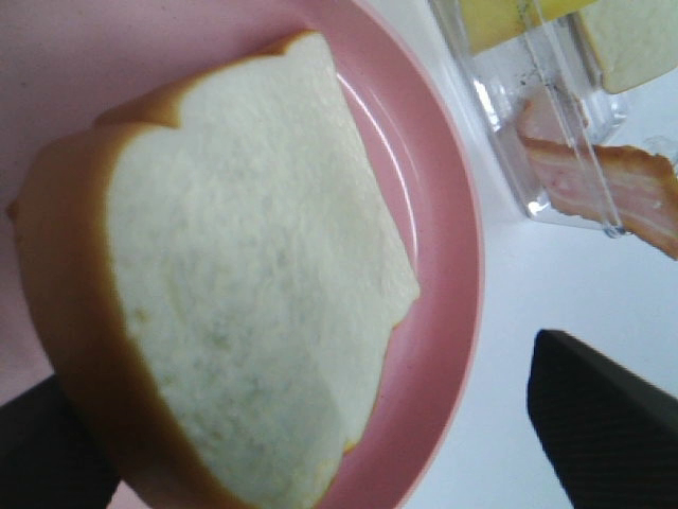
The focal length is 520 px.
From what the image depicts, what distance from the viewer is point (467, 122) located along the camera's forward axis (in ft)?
0.836

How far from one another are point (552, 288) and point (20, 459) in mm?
271

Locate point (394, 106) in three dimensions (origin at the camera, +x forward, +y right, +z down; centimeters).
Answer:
(20.1, 2.2, -4.8)

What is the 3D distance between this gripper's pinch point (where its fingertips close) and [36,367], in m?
0.093

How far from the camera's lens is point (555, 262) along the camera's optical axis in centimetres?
29.2

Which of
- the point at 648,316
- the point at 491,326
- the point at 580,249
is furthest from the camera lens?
the point at 648,316

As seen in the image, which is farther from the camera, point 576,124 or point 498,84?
point 498,84

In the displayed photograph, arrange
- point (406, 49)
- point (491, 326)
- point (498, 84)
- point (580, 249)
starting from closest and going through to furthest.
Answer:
point (406, 49), point (498, 84), point (491, 326), point (580, 249)

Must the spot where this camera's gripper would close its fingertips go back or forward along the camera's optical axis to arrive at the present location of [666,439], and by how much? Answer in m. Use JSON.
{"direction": "back", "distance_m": 0.044}

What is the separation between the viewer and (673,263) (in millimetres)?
361

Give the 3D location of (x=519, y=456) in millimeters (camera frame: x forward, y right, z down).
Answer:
(276, 96, 118)

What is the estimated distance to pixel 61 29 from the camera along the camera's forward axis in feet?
0.488

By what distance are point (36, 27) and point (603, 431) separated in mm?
166

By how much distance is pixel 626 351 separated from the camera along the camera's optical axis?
1.082ft

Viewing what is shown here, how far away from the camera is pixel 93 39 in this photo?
0.155 metres

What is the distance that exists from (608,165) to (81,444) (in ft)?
0.692

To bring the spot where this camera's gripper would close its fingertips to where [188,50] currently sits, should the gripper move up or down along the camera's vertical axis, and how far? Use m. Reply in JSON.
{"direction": "up", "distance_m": 0.090}

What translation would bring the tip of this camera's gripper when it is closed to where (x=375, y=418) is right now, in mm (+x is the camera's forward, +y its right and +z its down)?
(92, 16, 44)

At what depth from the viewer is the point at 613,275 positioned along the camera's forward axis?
0.322m

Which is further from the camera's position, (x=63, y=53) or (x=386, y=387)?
(x=386, y=387)

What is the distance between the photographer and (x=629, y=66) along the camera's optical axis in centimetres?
28.2

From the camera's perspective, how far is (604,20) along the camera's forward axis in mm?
275

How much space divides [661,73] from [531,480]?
0.226 meters

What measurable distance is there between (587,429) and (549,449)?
1.7cm

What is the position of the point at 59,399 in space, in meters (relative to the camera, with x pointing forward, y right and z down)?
(0.088, -0.046, 0.028)

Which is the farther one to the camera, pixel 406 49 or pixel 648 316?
pixel 648 316

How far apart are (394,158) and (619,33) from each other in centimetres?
15.8
